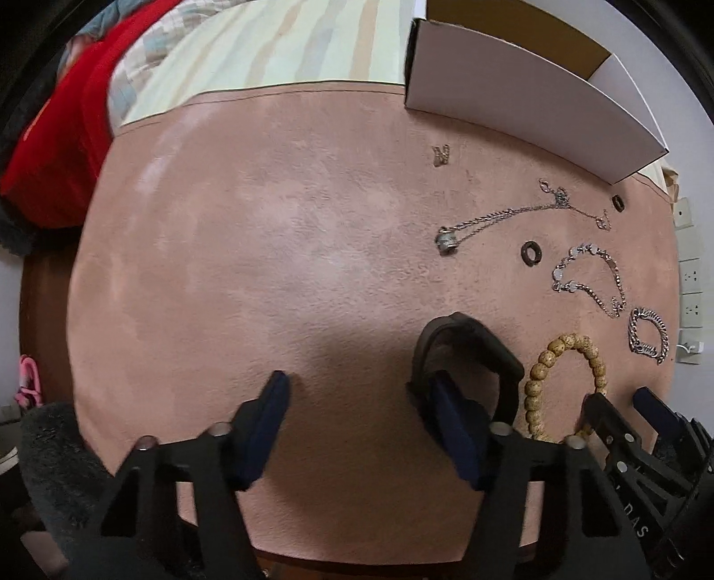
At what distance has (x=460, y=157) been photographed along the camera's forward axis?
0.445 feet

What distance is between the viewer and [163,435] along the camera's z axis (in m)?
0.127

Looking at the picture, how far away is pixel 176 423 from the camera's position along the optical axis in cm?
12.8

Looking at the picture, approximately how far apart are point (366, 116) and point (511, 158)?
9.4 cm

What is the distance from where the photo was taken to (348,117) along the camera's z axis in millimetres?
139

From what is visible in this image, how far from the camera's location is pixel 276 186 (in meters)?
0.136

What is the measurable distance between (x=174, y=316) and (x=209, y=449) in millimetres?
101

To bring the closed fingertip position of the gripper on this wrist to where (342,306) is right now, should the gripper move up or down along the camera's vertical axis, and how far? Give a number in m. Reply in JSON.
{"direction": "up", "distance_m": 0.033}

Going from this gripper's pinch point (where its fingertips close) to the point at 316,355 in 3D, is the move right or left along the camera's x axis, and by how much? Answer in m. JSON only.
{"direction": "left", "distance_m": 0.020}

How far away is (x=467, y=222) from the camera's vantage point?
0.133 meters

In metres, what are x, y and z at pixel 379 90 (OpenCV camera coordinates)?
(0.014, -0.140, 0.140)

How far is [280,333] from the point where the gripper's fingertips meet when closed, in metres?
0.043

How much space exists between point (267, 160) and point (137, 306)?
4.85 inches

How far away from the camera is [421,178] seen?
0.135 metres

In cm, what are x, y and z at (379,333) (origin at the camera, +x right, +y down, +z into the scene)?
(1.0, 1.4, 13.0)

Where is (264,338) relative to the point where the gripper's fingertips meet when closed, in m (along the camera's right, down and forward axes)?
(-0.047, -0.017, 0.001)

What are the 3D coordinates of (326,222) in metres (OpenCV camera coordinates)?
(-0.016, -0.041, 0.134)

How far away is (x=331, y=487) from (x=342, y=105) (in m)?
0.226

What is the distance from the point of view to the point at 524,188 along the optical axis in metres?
0.134

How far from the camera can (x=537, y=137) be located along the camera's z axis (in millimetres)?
129

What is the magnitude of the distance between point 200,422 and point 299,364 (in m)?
0.074

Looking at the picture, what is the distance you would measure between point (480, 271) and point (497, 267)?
0.011m
